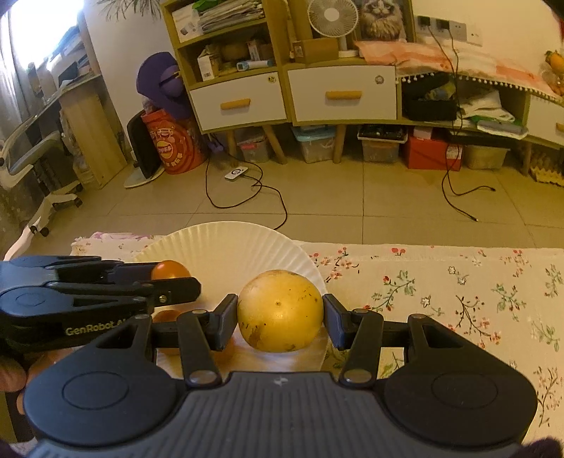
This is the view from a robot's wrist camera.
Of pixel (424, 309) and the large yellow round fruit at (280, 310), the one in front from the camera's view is the large yellow round fruit at (280, 310).
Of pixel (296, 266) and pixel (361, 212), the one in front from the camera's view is pixel (296, 266).
